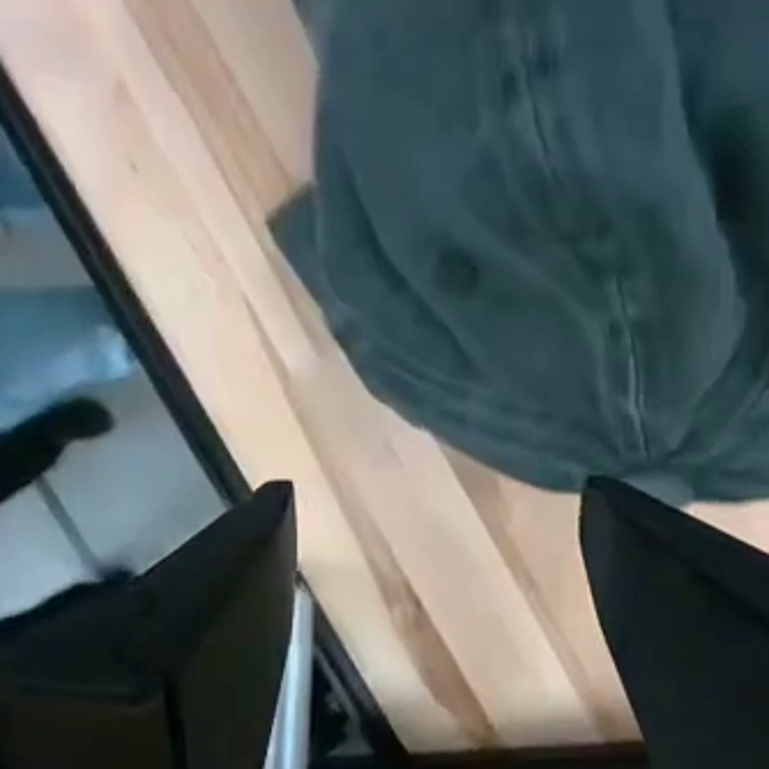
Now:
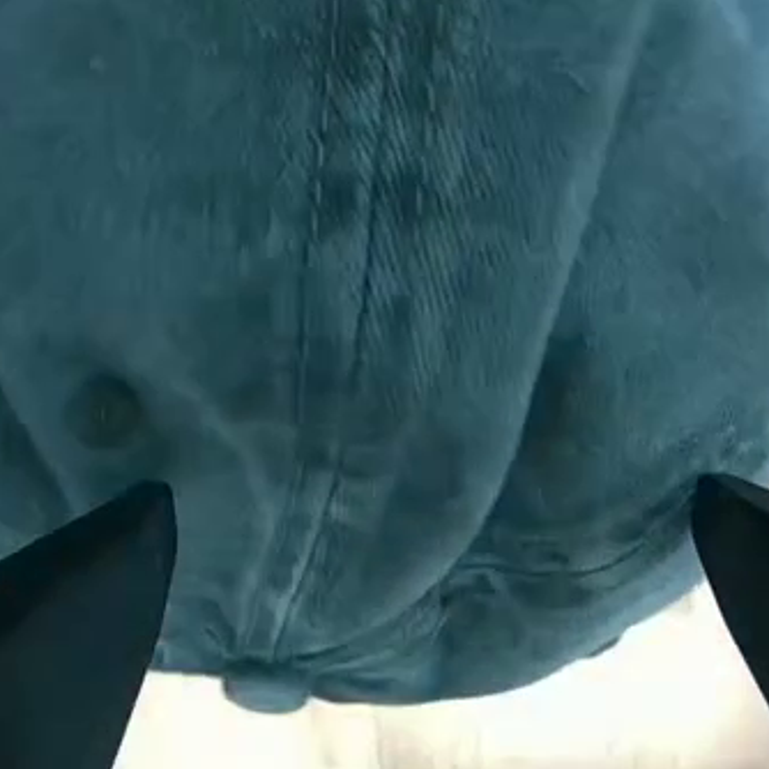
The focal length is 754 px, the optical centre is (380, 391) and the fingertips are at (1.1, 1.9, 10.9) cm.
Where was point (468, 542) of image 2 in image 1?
[727, 298]
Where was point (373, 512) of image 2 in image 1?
[649, 298]
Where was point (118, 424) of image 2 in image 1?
[467, 280]
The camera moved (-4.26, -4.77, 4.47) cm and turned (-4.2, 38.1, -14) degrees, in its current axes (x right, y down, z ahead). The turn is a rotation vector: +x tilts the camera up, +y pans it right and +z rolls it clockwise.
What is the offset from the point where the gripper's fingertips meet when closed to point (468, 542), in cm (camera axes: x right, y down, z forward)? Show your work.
In image 1: (727, 298)
Lens distortion: small
Without the rotation = (727, 298) rotated by (4.2, -38.1, 14) degrees = (224, 270)
Parallax in y = 270 - 542 = -272 px
Pixels from centre = 270 - 391 = -121 px
Depth = (focal length · move down - pixels from centre · move ahead) / parallax = (754 · (-4.77) - (-121) · 4.47) / (-272) = (-3596.58 - (-540.87)) / (-272) = -3055.71 / (-272) = 11.2 cm
Right of the camera = (x - centre x) · depth / focal length = (468 - 380) · 11.2 / 754 = 1.3 cm
Down from the camera = (y - centre y) · depth / focal length = (542 - 391) · 11.2 / 754 = 2.2 cm
From the fingertips = (right, down, depth) - fingertips = (1.3, 2.2, 11.2) - (1.1, 1.9, 10.9) = (0.2, 0.3, 0.3) cm
Would the fingertips close on that exact spot? yes
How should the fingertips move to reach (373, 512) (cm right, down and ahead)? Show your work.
In image 1: (649, 298)
Lens distortion: small
Without the rotation = (649, 298) rotated by (4.2, -38.1, 14) degrees = (155, 247)
Parallax in y = 247 - 512 = -265 px
Pixels from centre = 247 - 391 = -144 px
Depth = (focal length · move down - pixels from centre · move ahead) / parallax = (754 · (-4.77) - (-144) · 4.47) / (-265) = (-3596.58 - (-643.68)) / (-265) = -2952.9 / (-265) = 11.1 cm
Right of the camera = (x - centre x) · depth / focal length = (373 - 380) · 11.1 / 754 = -0.1 cm
Down from the camera = (y - centre y) · depth / focal length = (512 - 391) · 11.1 / 754 = 1.8 cm
From the fingertips = (right, down, depth) - fingertips = (-0.1, 1.8, 11.1) - (1.1, 1.9, 10.9) = (-1.2, -0.1, 0.2) cm
Would the fingertips close on that exact spot? yes
